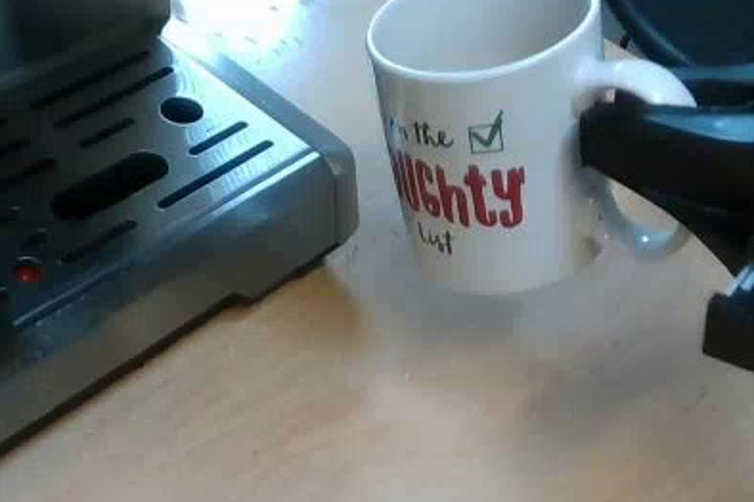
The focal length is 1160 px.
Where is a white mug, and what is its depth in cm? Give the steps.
Pixel: (475, 92)
Opposite edges: (391, 154), (679, 82)
Apparent span = sqrt((679 - 391)^2 + (154 - 82)^2) = 297 px
Actual span ≈ 10.0 cm
Depth = focal length * actual span / apparent span = 1160 * 10.0 / 297 = 39.1 cm
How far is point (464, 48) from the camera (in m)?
0.434
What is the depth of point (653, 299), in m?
0.564
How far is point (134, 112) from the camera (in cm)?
49.9
